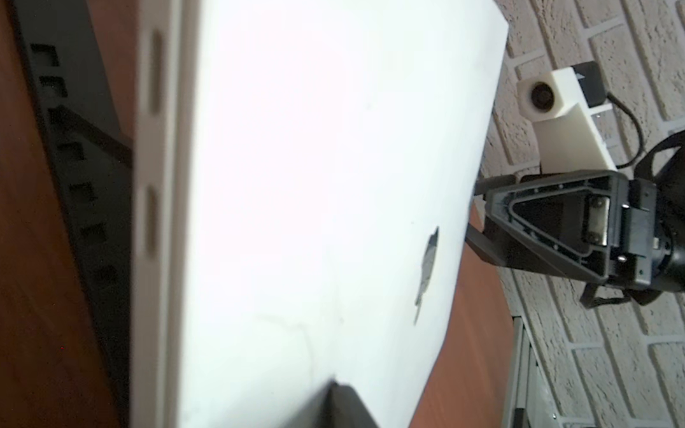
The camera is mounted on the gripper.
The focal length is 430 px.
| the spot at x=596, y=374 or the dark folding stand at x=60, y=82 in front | dark folding stand at x=60, y=82 |
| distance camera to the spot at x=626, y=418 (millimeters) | 779 |
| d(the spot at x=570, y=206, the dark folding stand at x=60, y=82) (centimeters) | 31.2 |
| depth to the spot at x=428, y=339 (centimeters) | 22.1 |
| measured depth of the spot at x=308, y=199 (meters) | 0.070 |
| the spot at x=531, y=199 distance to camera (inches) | 12.4 |
